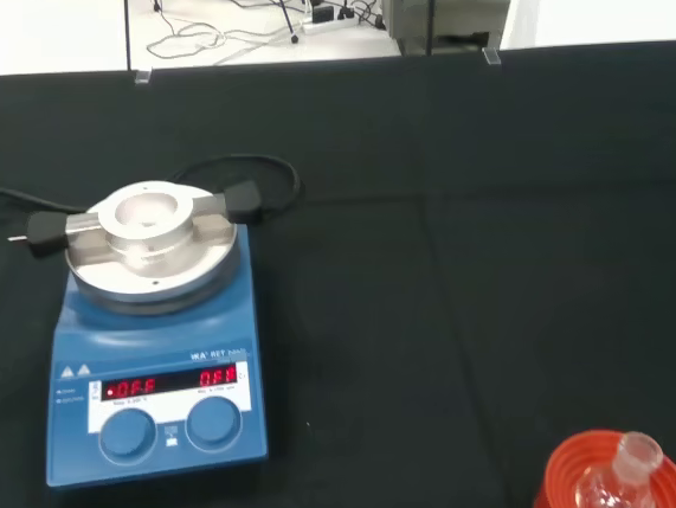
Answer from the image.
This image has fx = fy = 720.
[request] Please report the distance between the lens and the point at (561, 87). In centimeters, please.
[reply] 98.2 centimeters
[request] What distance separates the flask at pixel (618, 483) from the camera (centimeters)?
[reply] 46.3 centimeters
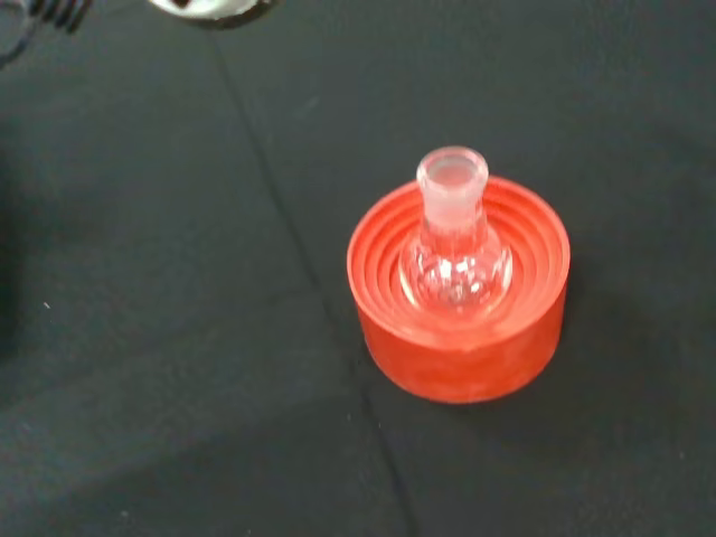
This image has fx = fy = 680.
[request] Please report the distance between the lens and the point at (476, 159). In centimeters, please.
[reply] 26.0 centimeters
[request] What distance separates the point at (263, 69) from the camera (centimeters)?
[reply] 48.1 centimeters
